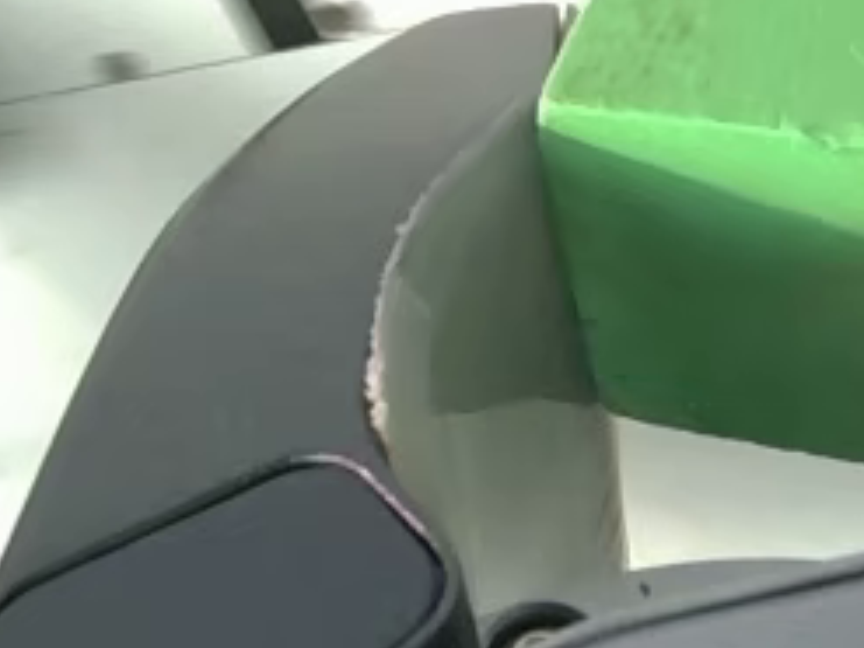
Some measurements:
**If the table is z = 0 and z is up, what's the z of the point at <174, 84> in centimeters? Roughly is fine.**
0 centimeters

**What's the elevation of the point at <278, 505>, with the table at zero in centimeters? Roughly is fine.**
20 centimeters

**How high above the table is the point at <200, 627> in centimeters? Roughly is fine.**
21 centimeters

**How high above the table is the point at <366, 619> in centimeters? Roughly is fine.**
21 centimeters

